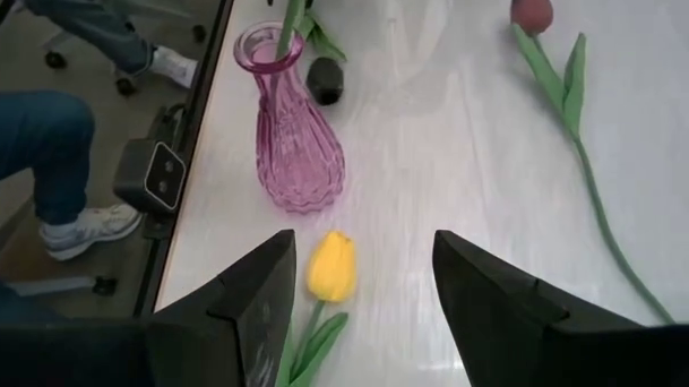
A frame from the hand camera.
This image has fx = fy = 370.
Which way should the dark red tulip at [532, 8] be pushed to move it toward the nearest side edge of the photo, right or left? Return JSON. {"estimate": "right"}
If the goal is to get the dark red tulip at [532, 8] nearer the photo's vertical midline, should I tap its left or right side? Return JSON. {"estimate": "right"}
Going from the bottom of the image toward the top, which do you get to later: the dark red tulip at [532, 8] or the pink vase? Return JSON. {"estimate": "the dark red tulip"}
